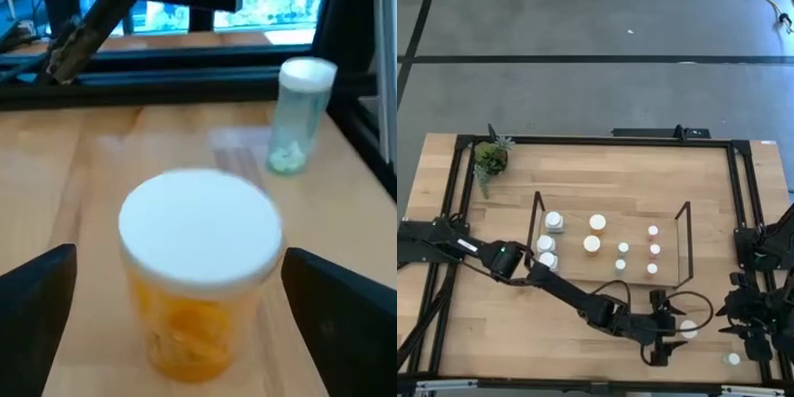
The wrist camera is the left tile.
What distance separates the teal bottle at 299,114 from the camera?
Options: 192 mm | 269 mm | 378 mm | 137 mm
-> 192 mm
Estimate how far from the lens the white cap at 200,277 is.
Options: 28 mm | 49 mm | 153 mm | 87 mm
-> 87 mm
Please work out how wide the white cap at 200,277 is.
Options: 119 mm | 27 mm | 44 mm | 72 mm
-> 44 mm
